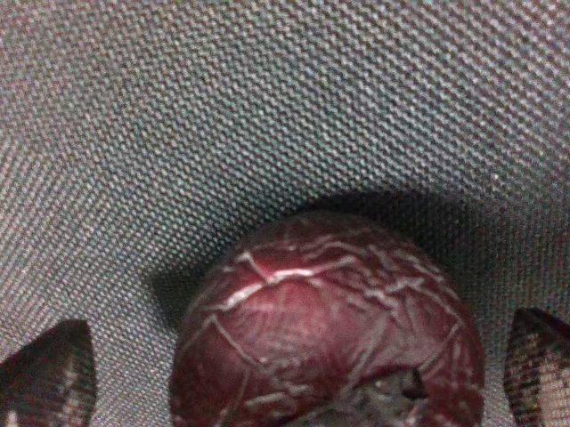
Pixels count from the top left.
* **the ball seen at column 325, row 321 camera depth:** 83 millimeters
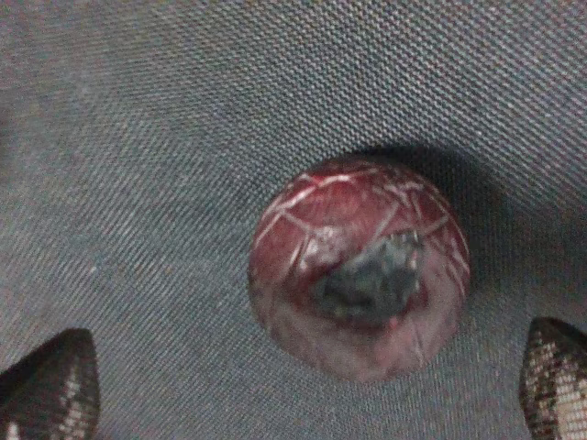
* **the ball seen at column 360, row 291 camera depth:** 128 millimeters
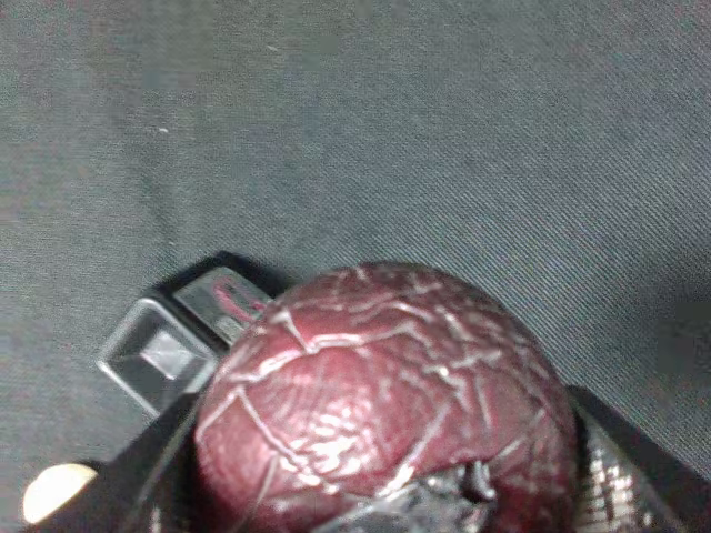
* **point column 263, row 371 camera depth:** 90 millimeters
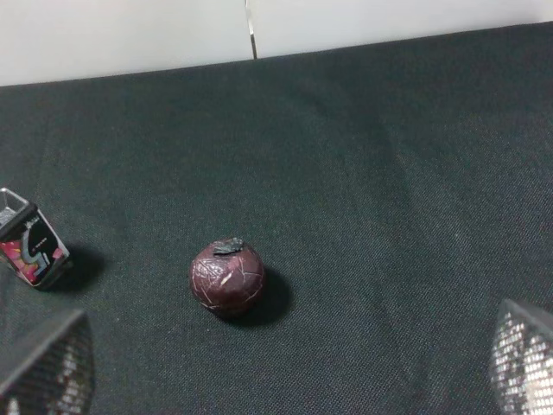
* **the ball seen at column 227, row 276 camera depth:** 390 millimeters
